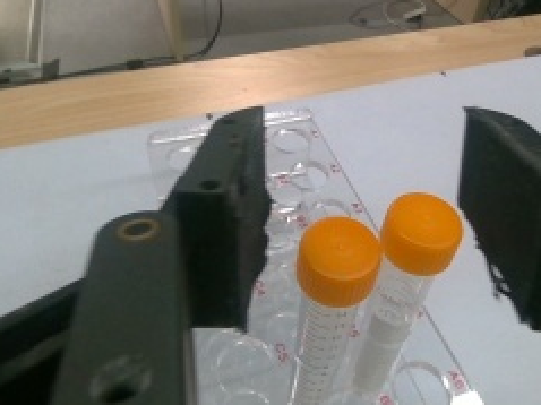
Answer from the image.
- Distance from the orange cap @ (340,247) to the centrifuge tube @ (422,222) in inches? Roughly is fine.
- 1 inch.
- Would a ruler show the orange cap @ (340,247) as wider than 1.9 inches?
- No.
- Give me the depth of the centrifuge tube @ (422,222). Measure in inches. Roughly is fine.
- 5 inches.
